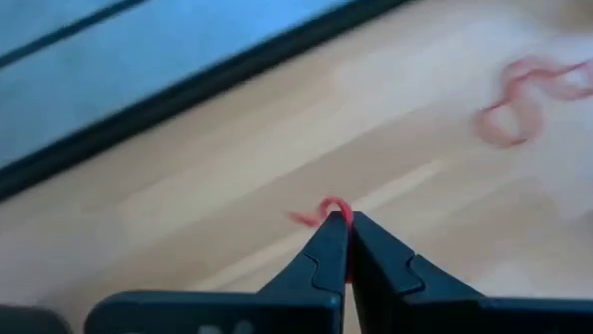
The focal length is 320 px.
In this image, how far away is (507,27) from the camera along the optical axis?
28.7 centimetres

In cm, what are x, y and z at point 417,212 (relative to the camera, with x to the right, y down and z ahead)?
(9.4, 3.5, 24.7)

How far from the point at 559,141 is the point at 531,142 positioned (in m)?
0.02

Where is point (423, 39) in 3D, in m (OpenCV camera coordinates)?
(0.117, -0.116, 0.292)

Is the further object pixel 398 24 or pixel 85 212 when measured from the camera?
pixel 398 24

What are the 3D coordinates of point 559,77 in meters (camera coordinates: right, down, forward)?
(0.225, -0.076, 0.267)

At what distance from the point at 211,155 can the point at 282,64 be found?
0.346ft

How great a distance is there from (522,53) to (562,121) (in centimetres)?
6.9

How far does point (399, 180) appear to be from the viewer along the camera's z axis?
0.26 m

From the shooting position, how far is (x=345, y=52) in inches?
11.70

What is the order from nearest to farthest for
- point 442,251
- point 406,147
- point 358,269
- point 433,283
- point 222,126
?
point 433,283
point 358,269
point 442,251
point 406,147
point 222,126

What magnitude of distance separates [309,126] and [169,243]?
15.0cm

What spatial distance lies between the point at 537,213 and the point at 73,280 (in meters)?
0.37

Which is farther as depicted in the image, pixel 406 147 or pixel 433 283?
pixel 406 147

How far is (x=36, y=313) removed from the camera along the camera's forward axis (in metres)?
0.23

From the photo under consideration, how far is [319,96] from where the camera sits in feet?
0.94

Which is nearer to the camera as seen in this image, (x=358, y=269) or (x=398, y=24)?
(x=358, y=269)

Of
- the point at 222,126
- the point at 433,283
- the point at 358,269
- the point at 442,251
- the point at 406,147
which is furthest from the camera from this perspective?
the point at 222,126

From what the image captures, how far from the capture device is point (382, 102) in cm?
27.8

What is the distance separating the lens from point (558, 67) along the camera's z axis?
0.886 ft

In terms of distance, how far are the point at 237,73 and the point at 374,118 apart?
0.431ft

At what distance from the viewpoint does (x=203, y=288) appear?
0.813 feet

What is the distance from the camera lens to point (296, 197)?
10.29 inches
